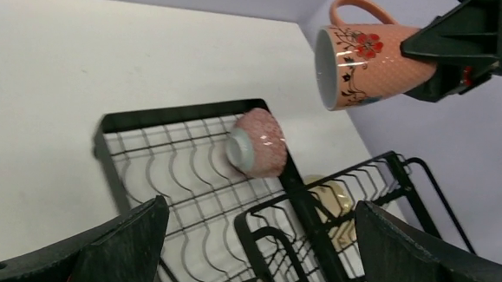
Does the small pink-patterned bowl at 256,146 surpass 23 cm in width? no
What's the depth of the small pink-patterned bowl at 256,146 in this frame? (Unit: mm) 509 mm
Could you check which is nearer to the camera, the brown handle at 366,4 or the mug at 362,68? the mug
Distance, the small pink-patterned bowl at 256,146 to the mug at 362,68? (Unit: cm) 24.3 cm
